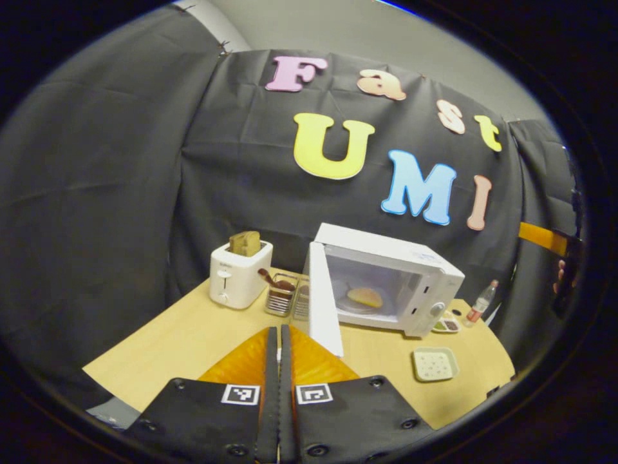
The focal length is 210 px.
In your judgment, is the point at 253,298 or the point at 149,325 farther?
the point at 253,298

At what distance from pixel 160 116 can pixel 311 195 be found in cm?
75.1

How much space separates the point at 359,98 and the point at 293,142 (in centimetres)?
44.2

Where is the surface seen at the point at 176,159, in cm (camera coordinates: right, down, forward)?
(-56.5, -37.0, 71.4)

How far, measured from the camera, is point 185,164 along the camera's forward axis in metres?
0.764

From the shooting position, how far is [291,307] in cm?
55.1

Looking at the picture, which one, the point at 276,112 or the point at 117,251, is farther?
the point at 276,112

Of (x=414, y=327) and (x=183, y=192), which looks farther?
(x=183, y=192)

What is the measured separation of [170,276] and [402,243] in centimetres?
105.5

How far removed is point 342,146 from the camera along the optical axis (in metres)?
0.817

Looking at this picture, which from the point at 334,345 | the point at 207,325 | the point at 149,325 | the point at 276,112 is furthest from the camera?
the point at 276,112

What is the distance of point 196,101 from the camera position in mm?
686

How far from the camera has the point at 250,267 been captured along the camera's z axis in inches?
19.30

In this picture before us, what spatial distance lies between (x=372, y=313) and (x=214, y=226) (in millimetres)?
750

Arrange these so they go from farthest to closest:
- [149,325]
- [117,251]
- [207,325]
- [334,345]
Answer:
[117,251] > [207,325] > [149,325] > [334,345]

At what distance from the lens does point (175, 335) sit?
0.343 m

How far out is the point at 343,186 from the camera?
2.748ft

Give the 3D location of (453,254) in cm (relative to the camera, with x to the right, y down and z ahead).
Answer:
(76.6, 12.3, 88.0)

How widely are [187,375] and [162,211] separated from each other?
73.2cm

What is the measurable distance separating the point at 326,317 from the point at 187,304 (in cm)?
46.5

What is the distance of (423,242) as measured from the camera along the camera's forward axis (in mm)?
879

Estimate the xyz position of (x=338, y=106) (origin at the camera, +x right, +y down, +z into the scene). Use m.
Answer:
(0.161, -0.655, 0.786)

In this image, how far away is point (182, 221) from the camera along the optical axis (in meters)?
0.828
